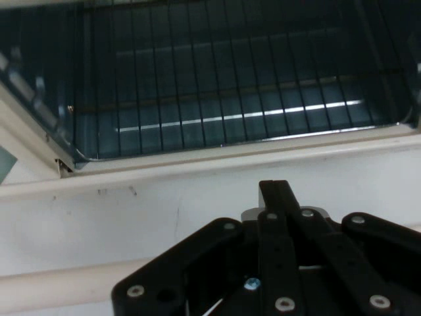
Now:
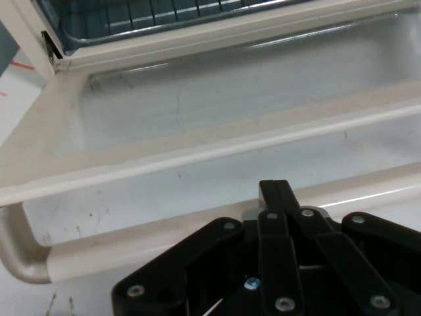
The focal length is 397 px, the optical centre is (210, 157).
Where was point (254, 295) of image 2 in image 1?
on the gripper
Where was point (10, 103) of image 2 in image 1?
[19, 203]
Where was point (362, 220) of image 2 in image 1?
on the gripper
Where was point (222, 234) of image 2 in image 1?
on the gripper
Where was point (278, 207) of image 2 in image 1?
on the gripper
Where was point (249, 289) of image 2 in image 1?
on the gripper
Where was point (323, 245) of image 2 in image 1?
on the gripper
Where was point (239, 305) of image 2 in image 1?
on the gripper
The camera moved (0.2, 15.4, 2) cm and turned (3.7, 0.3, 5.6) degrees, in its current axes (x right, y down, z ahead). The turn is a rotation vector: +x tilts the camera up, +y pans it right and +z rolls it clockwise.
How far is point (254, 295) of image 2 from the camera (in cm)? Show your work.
In image 1: it moves with the camera, so can't triangulate
Depth by eye ~ 10.8 cm
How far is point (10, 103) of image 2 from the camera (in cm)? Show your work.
In image 1: (19, 203)
Lens distortion: small
Without the rotation = (19, 203) rotated by (-3.7, -0.3, -5.6) degrees = (21, 248)
Disparity in y = 248 - 103 = 145 px
Pixels from centre = 248 - 157 = 91 px
Depth = (focal length * move down - pixels from centre * move ahead) / disparity = (397 * 15.4 - 91 * 2) / 145 = (6113.8 - 182) / 145 = 5931.8 / 145 = 40.9 cm
